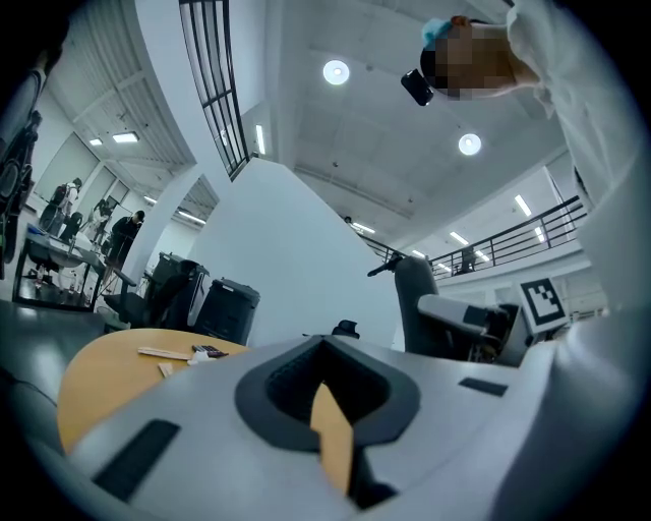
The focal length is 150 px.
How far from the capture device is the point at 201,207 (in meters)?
3.361

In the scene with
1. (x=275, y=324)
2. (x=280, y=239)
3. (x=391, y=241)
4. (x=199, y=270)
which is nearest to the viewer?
(x=199, y=270)

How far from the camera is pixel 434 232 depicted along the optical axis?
5047 millimetres

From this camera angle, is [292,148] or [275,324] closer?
[275,324]

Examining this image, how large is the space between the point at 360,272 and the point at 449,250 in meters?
6.912

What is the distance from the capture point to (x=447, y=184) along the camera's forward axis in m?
4.212

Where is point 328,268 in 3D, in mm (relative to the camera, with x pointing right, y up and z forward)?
(39, -138, 2532)

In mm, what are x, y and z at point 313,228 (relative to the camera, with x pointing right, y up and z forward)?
(-210, 556, 2661)

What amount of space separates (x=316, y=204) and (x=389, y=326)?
262.9 cm

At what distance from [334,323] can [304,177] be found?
5.970 meters

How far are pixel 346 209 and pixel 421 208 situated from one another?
11.146 feet

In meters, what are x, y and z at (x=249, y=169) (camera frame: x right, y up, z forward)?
(-1.544, 1.844, 2.669)

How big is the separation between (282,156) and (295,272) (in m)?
3.977

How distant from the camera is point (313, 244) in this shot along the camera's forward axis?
257.7 centimetres

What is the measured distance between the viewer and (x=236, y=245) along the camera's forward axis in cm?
224.2

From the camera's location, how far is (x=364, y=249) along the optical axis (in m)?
2.804

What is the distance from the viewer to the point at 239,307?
1447 millimetres

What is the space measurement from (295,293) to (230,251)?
1.228 meters

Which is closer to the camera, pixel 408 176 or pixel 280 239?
pixel 280 239

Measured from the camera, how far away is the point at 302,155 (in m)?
5.173

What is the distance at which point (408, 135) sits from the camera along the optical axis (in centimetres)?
339.8

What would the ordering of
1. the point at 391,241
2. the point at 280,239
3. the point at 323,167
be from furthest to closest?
the point at 391,241 > the point at 323,167 > the point at 280,239

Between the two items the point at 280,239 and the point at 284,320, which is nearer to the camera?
the point at 284,320
